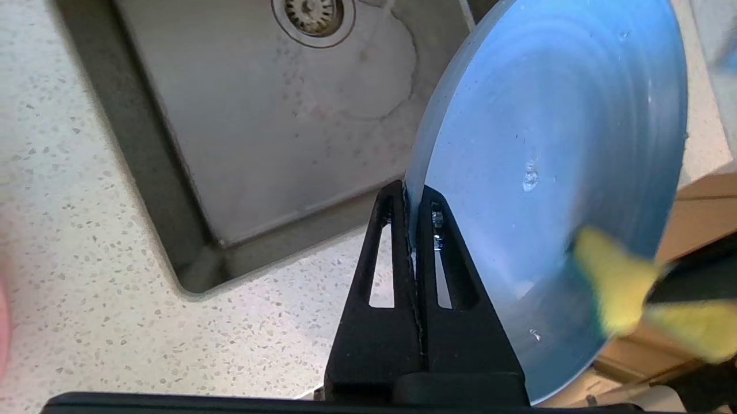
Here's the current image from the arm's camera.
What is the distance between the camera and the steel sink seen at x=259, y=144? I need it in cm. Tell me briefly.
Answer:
The depth of the steel sink seen at x=259, y=144 is 50.3 cm.
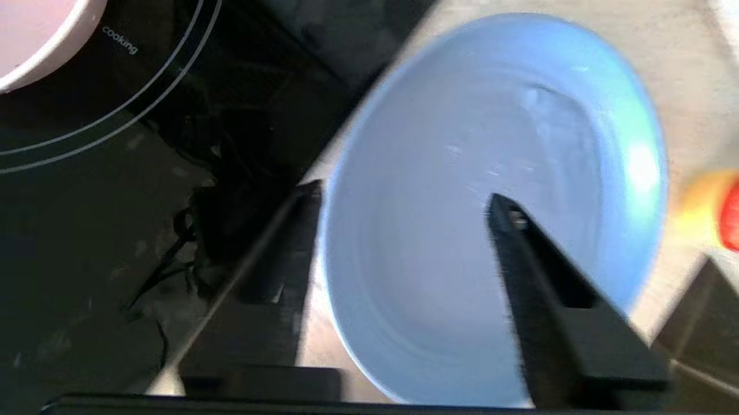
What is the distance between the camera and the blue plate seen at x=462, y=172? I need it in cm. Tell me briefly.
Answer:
The depth of the blue plate seen at x=462, y=172 is 20.5 cm.
